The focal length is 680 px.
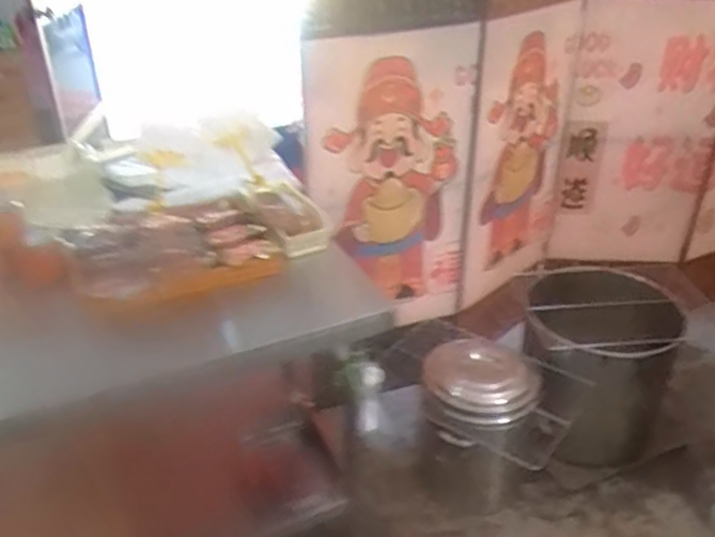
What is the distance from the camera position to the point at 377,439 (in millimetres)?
2056

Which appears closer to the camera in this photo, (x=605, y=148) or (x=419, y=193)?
(x=419, y=193)

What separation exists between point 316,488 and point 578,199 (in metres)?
1.326

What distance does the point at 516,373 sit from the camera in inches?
72.34

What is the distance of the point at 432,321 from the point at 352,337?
0.700 meters

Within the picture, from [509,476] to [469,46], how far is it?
1274 millimetres

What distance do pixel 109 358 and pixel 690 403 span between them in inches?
71.08

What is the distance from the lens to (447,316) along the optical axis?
2263mm

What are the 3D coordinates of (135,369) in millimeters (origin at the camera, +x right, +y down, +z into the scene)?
(-536, 243, 1647)

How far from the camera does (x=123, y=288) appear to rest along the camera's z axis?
147.5cm

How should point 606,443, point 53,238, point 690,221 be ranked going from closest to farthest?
point 53,238
point 606,443
point 690,221

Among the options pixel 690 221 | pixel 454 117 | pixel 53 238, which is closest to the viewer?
pixel 53 238

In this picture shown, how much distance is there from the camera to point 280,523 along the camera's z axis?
176.4 cm

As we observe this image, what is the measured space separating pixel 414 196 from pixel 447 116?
0.240 meters

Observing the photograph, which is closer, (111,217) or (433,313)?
(111,217)

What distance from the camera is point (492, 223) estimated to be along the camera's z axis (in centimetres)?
230.1

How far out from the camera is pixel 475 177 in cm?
214.6

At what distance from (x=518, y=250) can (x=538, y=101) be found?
56.4cm

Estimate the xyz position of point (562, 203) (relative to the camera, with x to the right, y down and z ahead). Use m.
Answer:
(0.703, -0.222, 2.343)

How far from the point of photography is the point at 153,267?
1478 millimetres

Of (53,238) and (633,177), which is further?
(633,177)

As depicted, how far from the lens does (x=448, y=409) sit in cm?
195.8

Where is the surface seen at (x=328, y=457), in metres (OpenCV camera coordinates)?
(-0.074, 0.486, 1.762)
